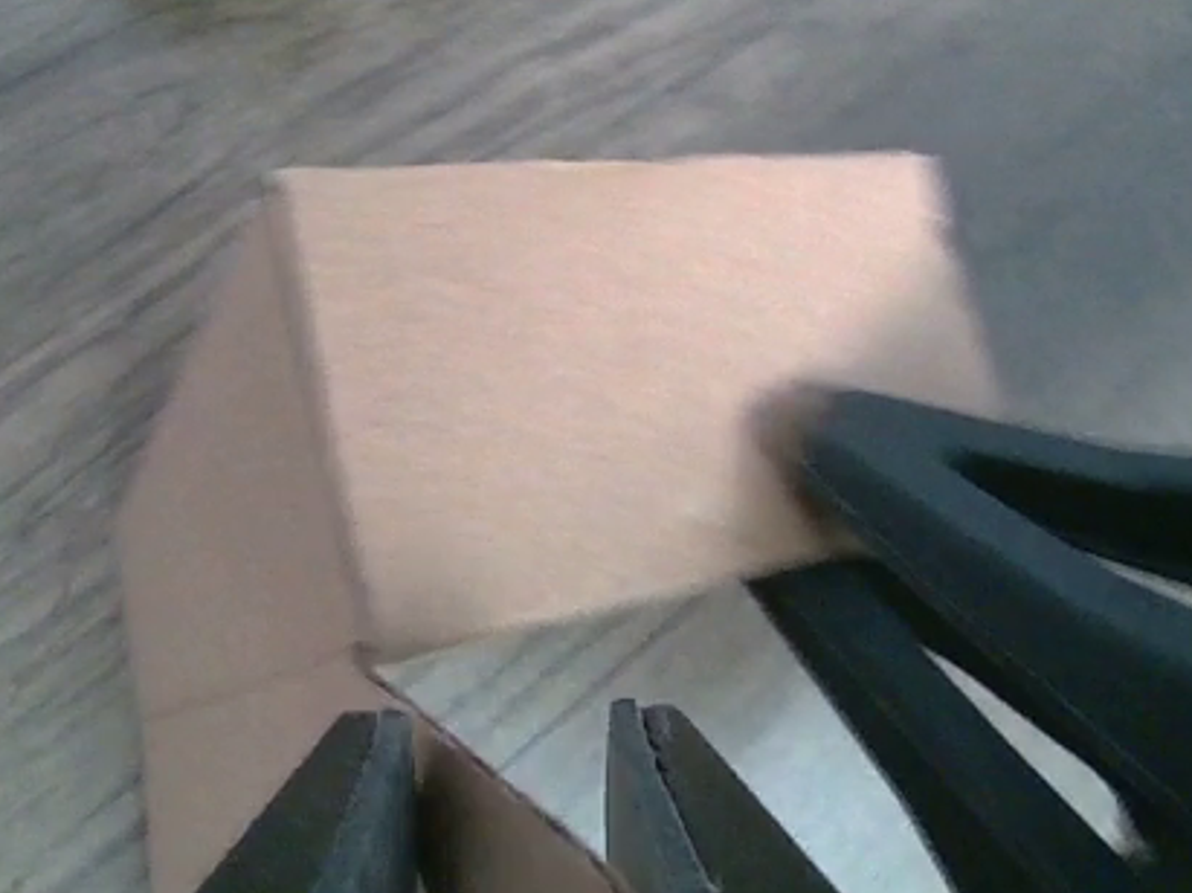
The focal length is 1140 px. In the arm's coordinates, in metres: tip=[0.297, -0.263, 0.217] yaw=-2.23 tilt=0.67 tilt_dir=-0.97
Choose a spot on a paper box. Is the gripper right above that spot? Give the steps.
Paper box: at (465, 395)
Where the gripper would land: (511, 774)
Gap right in the image ≈ -0.001 m
Gap up in the image ≈ 0.035 m
Image right, in the arm's axes = (cos(yaw), sin(yaw)) = (cos(-2.23), sin(-2.23)) = (-0.612, -0.790)
Image up, in the arm's axes = (-sin(yaw), cos(yaw)) = (0.790, -0.612)
Move = gap right × image right + gap up × image up = -0.001 × (-0.612, -0.790) + 0.035 × (0.790, -0.612) = (0.028, -0.021) m
Goal = tip + move = (0.297, -0.263) + (0.028, -0.021) = (0.325, -0.284) m
Length of the move = √(0.028² + (-0.021)²) = 0.035 m
Lined up (within 0.02 m)? 0.035 ≥ 0.02, so no
